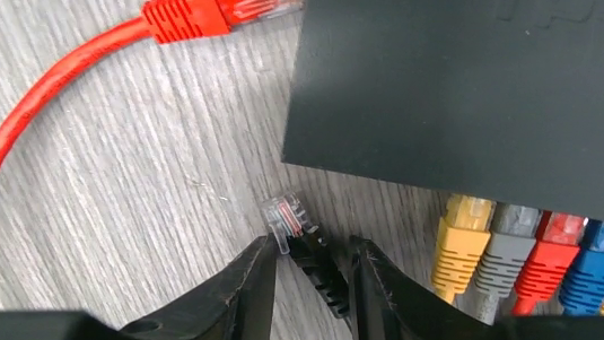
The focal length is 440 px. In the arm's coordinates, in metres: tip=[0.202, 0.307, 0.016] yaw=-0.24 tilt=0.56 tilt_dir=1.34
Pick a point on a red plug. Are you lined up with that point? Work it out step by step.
Red plug: at (559, 233)
Spot straight below the gripper: (312, 247)
Offset right in the image ≈ 0.073 m
Offset up in the image ≈ 0.013 m
Image right, in the arm's axes = (cos(yaw), sin(yaw)) = (cos(-0.24), sin(-0.24)) = (0.971, -0.238)
Image up, in the arm's axes = (-sin(yaw), cos(yaw)) = (0.238, 0.971)
Move = offset right · image right + offset up · image up = 0.073 · (0.971, -0.238) + 0.013 · (0.238, 0.971) = (0.074, -0.005) m
Goal = tip + move = (0.202, 0.307) + (0.074, -0.005) = (0.276, 0.302) m
Distance to move = √(0.074² + (-0.005)²) = 0.074 m
Lined up (within 0.02 m)? 0.074 ≥ 0.02, so no
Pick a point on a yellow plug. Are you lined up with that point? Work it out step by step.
Yellow plug: at (463, 236)
Spot straight below the gripper: (312, 247)
Offset right in the image ≈ 0.044 m
Offset up in the image ≈ 0.012 m
Image right, in the arm's axes = (cos(yaw), sin(yaw)) = (cos(-0.24), sin(-0.24)) = (0.971, -0.238)
Image up, in the arm's axes = (-sin(yaw), cos(yaw)) = (0.238, 0.971)
Move = offset right · image right + offset up · image up = 0.044 · (0.971, -0.238) + 0.012 · (0.238, 0.971) = (0.046, 0.001) m
Goal = tip + move = (0.202, 0.307) + (0.046, 0.001) = (0.248, 0.308) m
Distance to move = √(0.046² + 0.001²) = 0.046 m
Lined up (within 0.02 m)? 0.046 ≥ 0.02, so no
